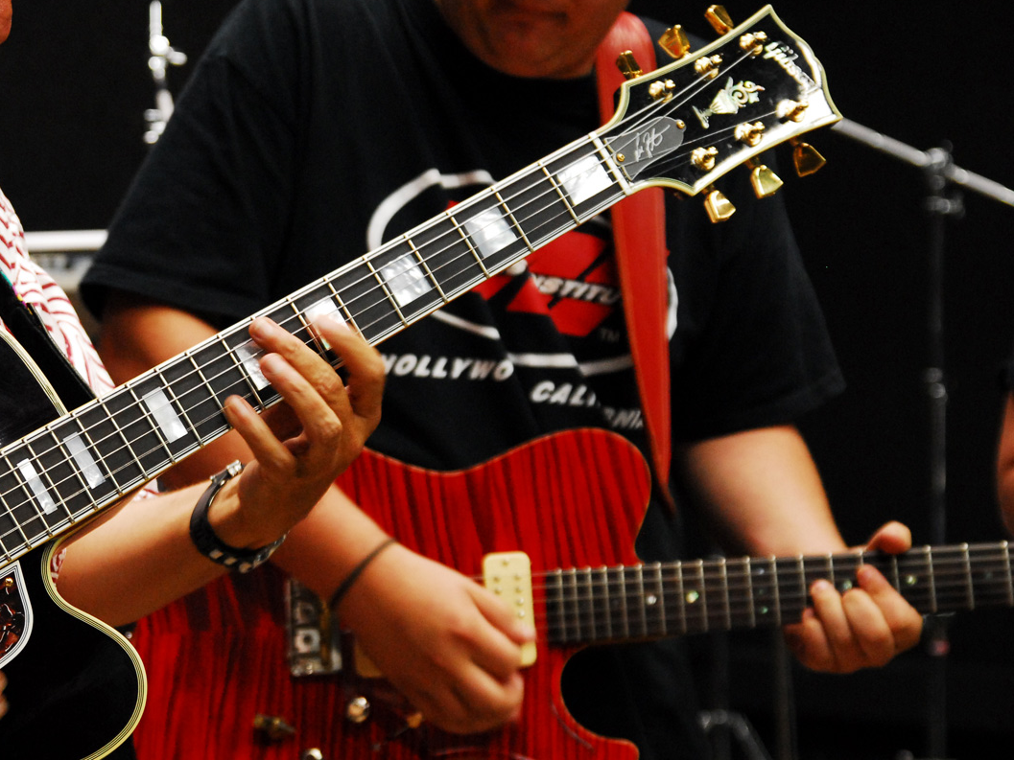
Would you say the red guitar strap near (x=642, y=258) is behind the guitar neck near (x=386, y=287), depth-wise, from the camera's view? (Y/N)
Y
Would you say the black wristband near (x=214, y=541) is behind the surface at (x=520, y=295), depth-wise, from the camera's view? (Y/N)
N
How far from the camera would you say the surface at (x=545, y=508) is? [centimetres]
The surface at (x=545, y=508) sits about 141.6cm away.
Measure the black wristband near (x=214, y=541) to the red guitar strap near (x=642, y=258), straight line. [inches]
It comes to 17.2in.
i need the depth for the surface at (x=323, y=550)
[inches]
Depth: 53.2in.
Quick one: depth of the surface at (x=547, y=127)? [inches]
58.5in or so.
